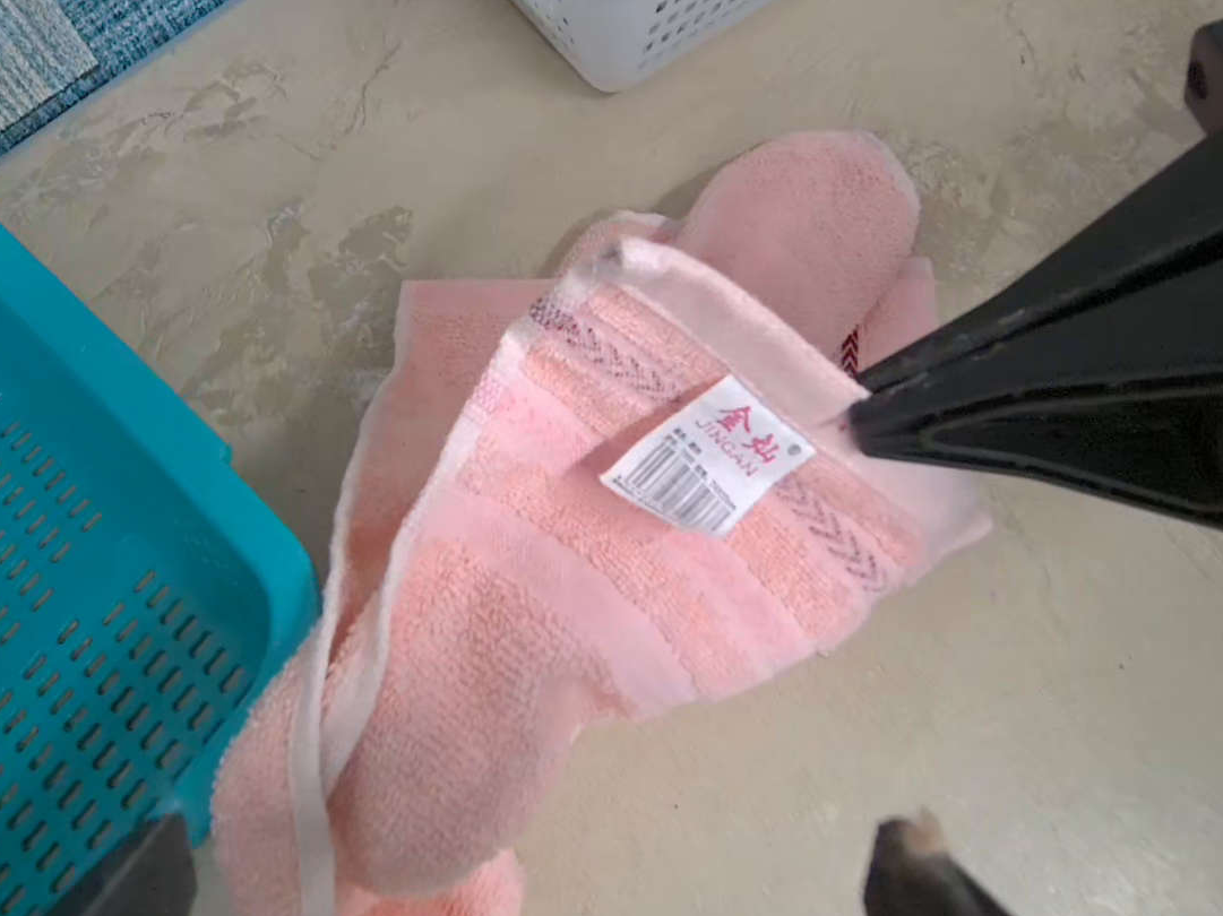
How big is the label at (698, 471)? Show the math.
Actual size ≈ 3.5 cm
Opposite edges: (652, 514), (768, 409)
Size in the image = sqrt((768 - 652)^2 + (514 - 409)^2) = 156 px
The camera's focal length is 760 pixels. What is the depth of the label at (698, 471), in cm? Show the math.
Distance = focal length * actual size / size in the image = 760 * 3.5 / 156 = 17.1 cm
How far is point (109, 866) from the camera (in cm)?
7.9
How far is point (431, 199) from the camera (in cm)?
37.9
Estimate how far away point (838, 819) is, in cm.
25.5
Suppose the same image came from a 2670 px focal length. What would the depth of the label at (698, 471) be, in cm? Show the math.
Distance = focal length * actual size / size in the image = 2670 * 3.5 / 156 = 59.9 cm
